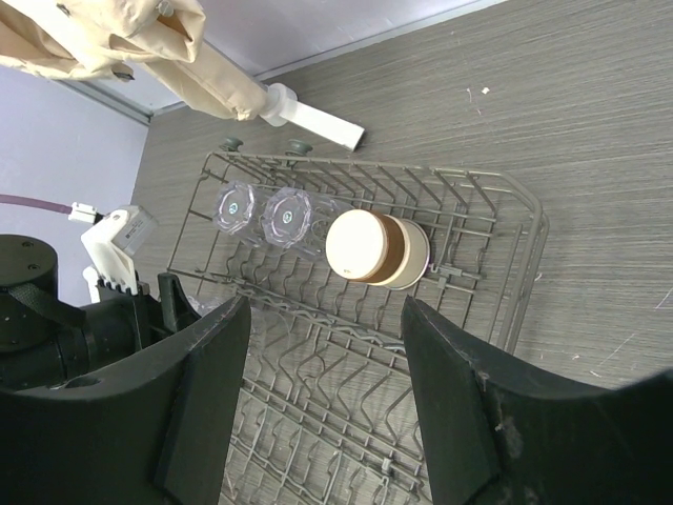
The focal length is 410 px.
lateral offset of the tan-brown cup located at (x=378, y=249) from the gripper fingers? 1.7in to the right
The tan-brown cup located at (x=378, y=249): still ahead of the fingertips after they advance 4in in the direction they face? yes
